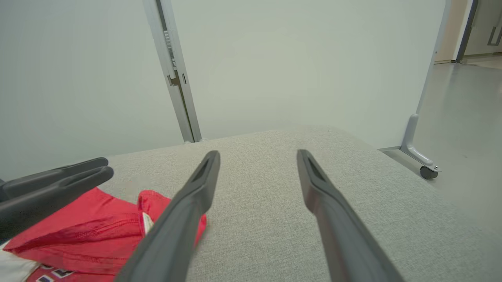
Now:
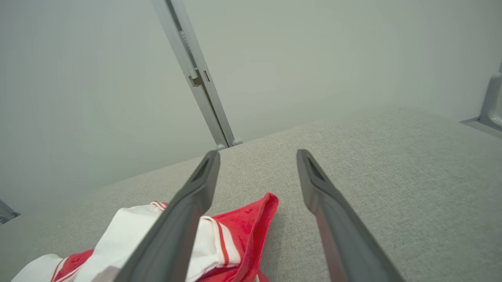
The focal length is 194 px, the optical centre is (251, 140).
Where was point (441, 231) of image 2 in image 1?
hidden
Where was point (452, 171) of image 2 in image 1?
[343, 169]
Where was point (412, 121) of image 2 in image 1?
[333, 137]
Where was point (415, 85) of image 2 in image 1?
[353, 114]
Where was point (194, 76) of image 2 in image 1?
[173, 76]
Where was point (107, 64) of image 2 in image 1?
[90, 50]
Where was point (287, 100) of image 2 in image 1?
[252, 110]
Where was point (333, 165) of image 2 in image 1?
[272, 159]
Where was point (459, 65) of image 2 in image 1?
[387, 103]
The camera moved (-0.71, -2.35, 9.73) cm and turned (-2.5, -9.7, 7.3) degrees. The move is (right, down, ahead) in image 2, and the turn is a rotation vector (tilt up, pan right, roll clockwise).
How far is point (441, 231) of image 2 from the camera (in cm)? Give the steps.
Same point in image 1: hidden, so can't triangulate
Depth ≈ 16.6 cm
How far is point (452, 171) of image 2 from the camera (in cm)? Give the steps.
Same point in image 1: (343, 169)
Lens distortion: too large to triangulate
Depth ≈ 21.3 cm
